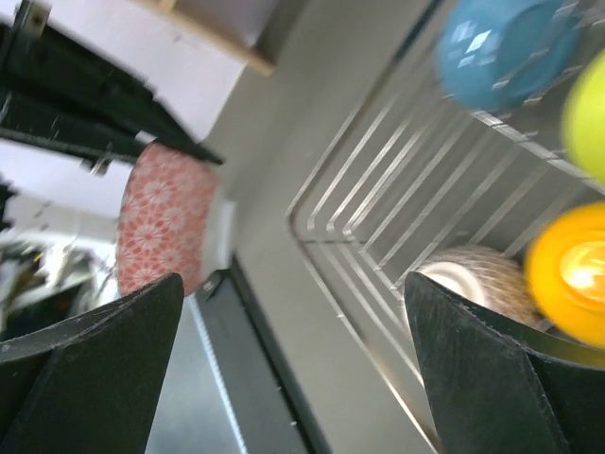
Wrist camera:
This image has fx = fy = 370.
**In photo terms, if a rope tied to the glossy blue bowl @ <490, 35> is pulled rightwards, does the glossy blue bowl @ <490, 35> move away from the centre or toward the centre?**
away from the centre

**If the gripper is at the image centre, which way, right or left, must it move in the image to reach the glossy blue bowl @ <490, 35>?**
right

